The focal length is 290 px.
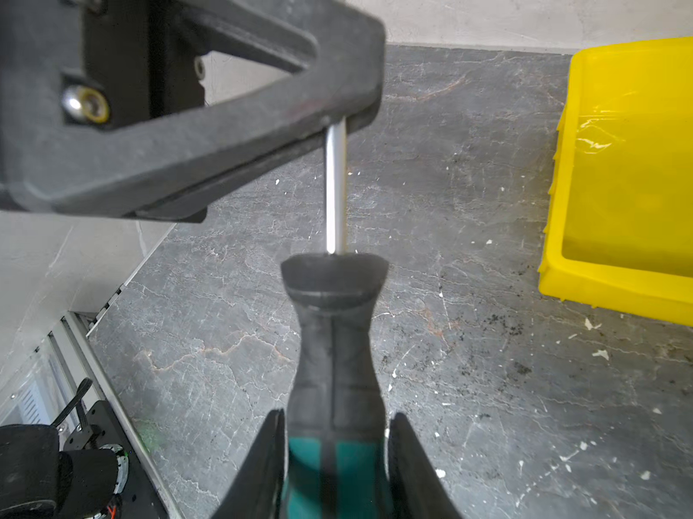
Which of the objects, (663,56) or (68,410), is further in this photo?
(68,410)

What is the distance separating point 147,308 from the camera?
18.10 inches

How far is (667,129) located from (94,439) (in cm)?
74.7

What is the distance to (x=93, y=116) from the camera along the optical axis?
60 millimetres

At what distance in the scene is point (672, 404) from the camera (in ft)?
0.75

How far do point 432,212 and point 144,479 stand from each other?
44.9 centimetres

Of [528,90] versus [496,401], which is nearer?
[496,401]

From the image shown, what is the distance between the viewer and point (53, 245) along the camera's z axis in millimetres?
475

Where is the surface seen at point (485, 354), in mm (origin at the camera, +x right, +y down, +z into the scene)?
(133, 86, 282)

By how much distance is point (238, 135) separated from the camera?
6.2 cm

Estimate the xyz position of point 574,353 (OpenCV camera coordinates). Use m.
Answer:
(0.201, 0.078, 0.260)

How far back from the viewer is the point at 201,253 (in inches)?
18.60

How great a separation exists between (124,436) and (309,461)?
17.46 inches

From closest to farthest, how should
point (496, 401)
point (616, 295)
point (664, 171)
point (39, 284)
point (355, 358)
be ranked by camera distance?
point (355, 358), point (616, 295), point (496, 401), point (664, 171), point (39, 284)

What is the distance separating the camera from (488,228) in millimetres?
334

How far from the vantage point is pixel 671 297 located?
7.81 inches

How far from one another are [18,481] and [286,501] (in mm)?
352
